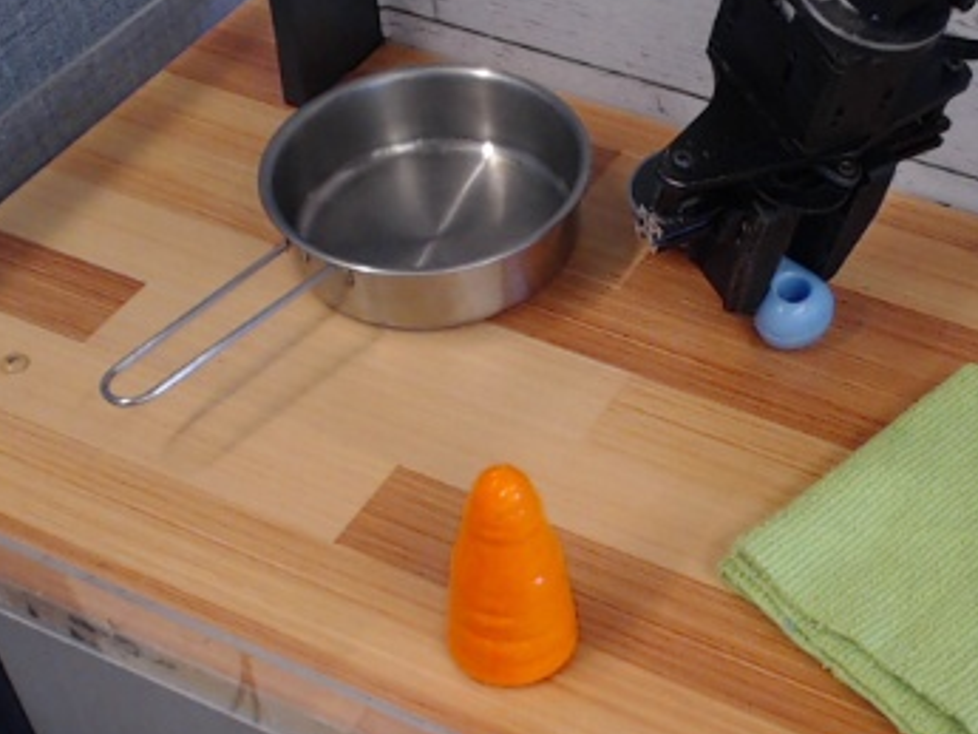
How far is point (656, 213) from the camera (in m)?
0.442
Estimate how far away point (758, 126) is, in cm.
44.2
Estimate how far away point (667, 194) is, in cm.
43.4
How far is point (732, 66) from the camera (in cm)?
45.0
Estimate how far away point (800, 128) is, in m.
0.435
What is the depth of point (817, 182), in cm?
46.9
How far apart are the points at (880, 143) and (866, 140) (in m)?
0.022
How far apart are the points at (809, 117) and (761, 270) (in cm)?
5.4
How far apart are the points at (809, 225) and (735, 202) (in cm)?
5.0
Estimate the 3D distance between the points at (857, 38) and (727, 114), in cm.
5.1
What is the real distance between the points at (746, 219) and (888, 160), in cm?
4.7
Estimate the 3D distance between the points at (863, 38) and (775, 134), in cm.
4.7
